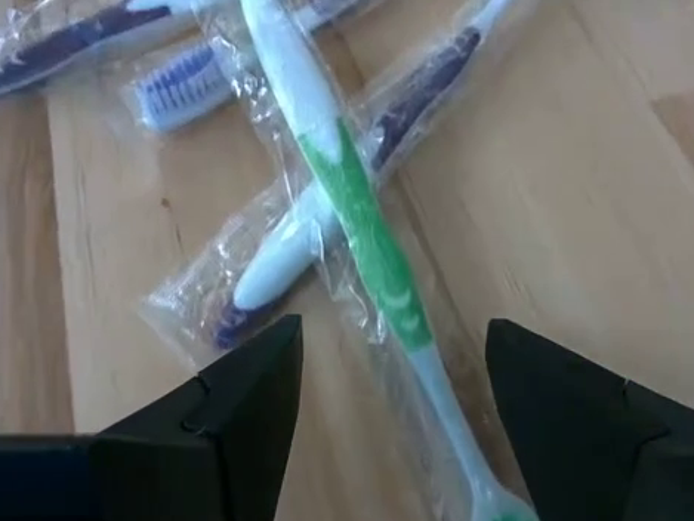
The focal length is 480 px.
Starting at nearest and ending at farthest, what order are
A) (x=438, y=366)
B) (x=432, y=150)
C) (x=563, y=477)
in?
(x=563, y=477)
(x=438, y=366)
(x=432, y=150)

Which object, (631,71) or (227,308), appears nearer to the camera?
(227,308)

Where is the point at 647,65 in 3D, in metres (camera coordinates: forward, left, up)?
(0.152, -0.096, 0.063)

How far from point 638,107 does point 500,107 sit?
4.3 cm

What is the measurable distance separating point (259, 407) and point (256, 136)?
0.296 ft

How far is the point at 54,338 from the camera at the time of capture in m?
0.119

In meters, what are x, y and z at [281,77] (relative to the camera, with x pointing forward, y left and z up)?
(0.126, 0.017, 0.048)

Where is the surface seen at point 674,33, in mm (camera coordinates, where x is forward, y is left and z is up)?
(157, -109, 76)

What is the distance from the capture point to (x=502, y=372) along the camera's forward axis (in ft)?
0.308

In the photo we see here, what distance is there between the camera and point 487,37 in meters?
0.151

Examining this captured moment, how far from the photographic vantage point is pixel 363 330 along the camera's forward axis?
11.9 cm

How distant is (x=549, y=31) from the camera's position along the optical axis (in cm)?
15.8

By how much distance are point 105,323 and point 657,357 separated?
0.451ft

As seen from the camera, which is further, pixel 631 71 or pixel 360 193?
pixel 631 71

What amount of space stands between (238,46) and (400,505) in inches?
5.39

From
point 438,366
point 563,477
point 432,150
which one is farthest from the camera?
point 432,150

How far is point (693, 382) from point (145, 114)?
0.528ft

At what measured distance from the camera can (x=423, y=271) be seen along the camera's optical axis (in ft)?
0.410

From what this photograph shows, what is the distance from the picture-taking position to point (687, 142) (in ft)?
0.460

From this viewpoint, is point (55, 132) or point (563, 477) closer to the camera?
point (563, 477)

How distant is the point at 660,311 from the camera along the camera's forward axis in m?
0.120

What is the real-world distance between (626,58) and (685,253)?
0.069 meters

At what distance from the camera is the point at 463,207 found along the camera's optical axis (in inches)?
5.21
